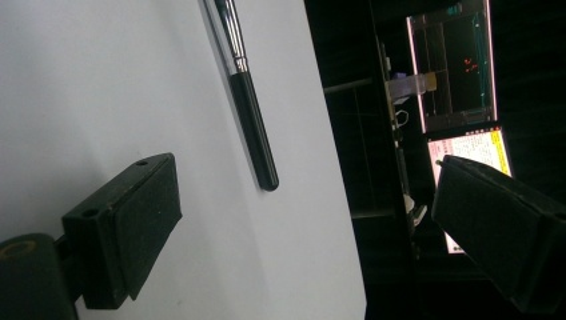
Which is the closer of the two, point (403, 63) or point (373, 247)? point (403, 63)
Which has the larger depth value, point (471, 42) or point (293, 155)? point (471, 42)
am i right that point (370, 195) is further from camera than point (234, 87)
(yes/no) Yes.
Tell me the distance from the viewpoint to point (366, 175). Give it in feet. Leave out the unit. 5.4
